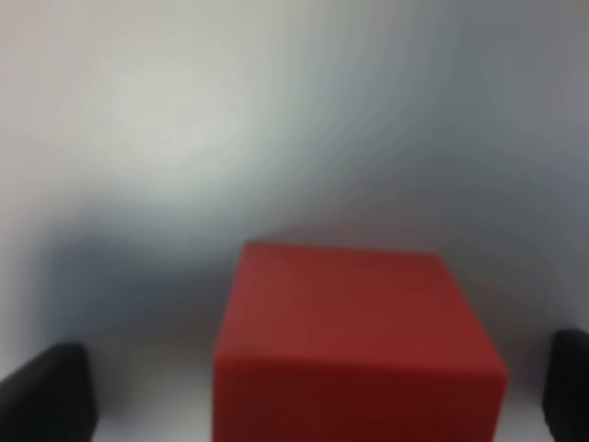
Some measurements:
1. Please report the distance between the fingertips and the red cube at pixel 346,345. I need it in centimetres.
4.7 centimetres.
